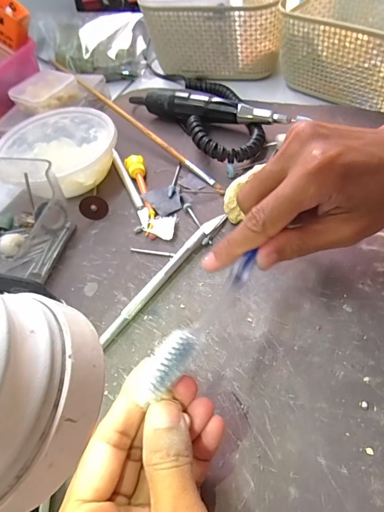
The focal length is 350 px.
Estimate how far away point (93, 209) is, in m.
0.295
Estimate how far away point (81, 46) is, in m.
0.436
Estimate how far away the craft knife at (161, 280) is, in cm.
25.9
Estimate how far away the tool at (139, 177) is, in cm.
31.0
